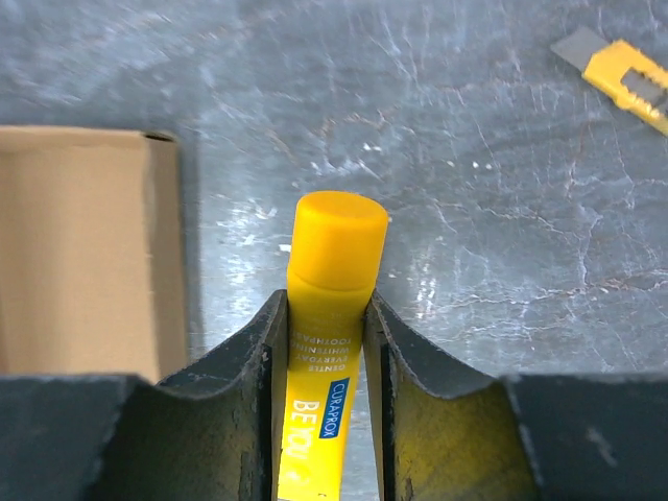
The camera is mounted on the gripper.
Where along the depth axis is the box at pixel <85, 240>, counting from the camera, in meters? 0.255 m
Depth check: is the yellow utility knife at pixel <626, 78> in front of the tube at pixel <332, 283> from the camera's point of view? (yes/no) no
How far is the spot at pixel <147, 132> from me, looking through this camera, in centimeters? 23.6 cm
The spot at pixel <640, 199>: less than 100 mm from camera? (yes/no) no
